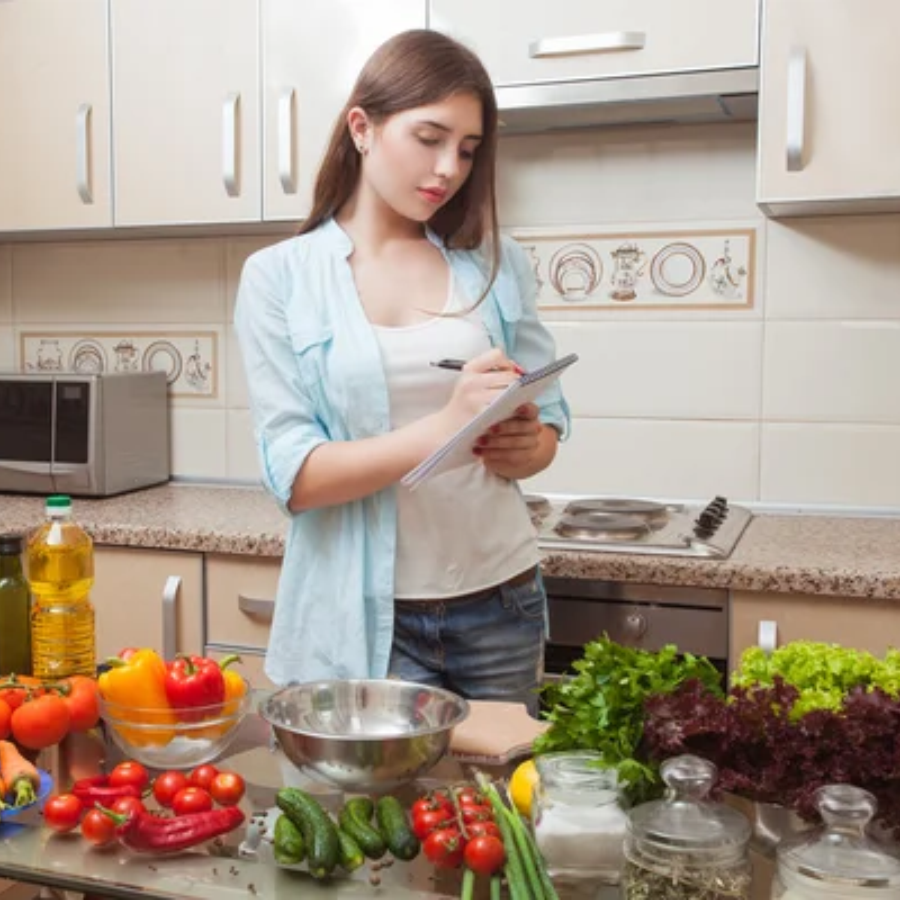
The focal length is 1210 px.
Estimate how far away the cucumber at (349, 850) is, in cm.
90.0
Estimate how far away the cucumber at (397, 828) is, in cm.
92.4
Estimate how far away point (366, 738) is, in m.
1.098
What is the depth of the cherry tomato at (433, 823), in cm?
93.0
